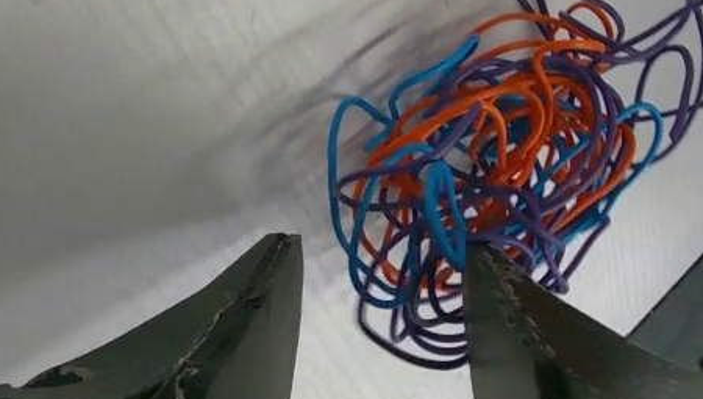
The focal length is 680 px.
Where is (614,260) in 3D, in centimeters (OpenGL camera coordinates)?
(10.9, -2.5, -27.7)

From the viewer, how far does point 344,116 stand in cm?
16.7

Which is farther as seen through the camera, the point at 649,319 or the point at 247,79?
the point at 649,319

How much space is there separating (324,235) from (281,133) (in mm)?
33

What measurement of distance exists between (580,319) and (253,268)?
0.055m

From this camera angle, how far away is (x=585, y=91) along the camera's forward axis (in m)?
0.169

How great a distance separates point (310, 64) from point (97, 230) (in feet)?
0.192

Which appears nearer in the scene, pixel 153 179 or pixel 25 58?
pixel 25 58

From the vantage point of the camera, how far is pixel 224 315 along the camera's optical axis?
96 millimetres

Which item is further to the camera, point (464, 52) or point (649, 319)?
point (649, 319)

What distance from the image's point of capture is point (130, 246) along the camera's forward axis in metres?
0.147

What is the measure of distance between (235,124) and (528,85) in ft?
0.241

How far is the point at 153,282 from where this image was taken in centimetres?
15.4

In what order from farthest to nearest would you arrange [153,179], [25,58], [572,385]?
[153,179]
[25,58]
[572,385]

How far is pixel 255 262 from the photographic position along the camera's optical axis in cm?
12.2

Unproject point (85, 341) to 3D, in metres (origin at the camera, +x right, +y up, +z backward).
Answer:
(-0.058, -0.031, -0.150)

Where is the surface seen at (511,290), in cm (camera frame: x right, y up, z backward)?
(2.5, -1.4, -10.4)

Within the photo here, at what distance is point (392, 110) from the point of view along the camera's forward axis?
0.173 metres

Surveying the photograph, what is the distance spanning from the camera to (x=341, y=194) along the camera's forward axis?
0.565ft

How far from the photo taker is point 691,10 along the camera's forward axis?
0.236m

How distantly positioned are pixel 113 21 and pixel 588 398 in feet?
0.354

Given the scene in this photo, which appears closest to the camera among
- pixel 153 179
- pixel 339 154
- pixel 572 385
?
pixel 572 385

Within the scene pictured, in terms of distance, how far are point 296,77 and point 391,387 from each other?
11.3 centimetres
